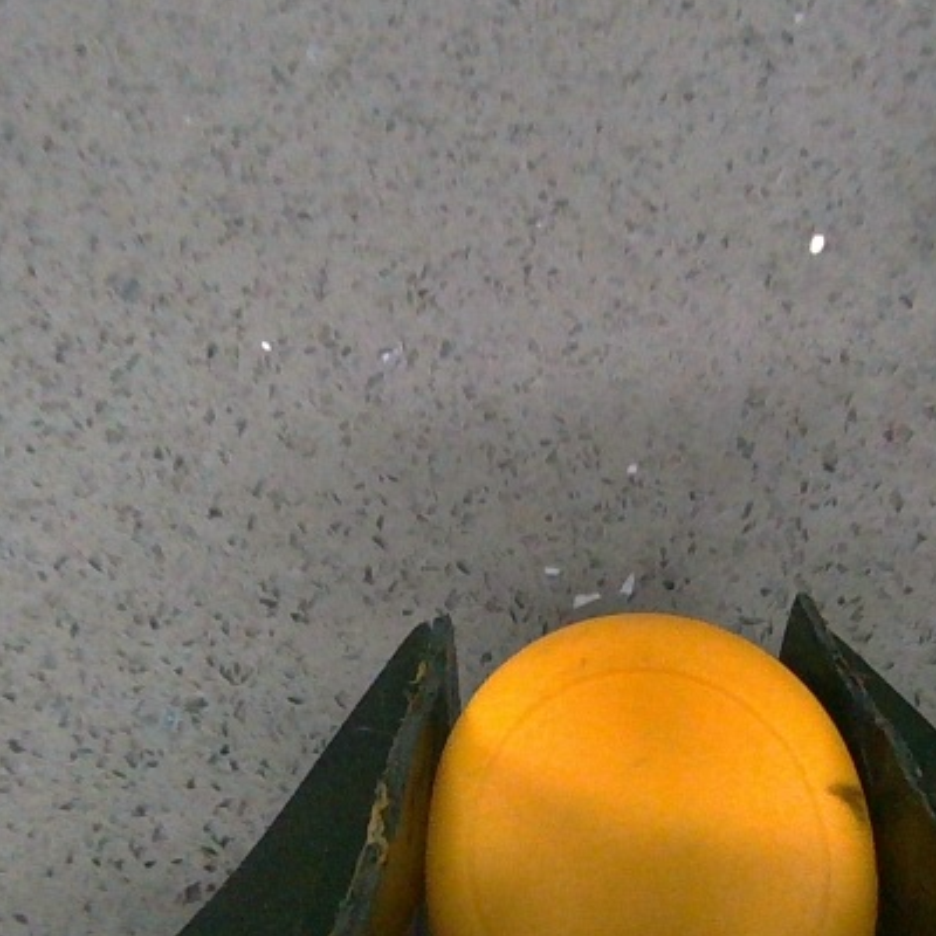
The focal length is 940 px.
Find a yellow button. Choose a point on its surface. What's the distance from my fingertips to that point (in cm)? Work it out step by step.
Where the fingertips would meet: pixel (613, 613), depth: about 10.2 cm
Yellow button: pixel (651, 815), depth: about 7.3 cm
Forward = object depth - fingertip depth = 7.3 - 10.2 = -2.9 cm
Right of the fingertips: about 0.0 cm
Down from the fingertips: about 1.1 cm
Distance = sqrt(forward^2 + right^2 + down^2) = sqrt((-2.9)^2 + 0.0^2 + 1.1^2) = 3.1 cm
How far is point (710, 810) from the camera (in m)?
0.073
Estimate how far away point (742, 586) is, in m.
0.167
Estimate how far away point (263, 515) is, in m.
0.176
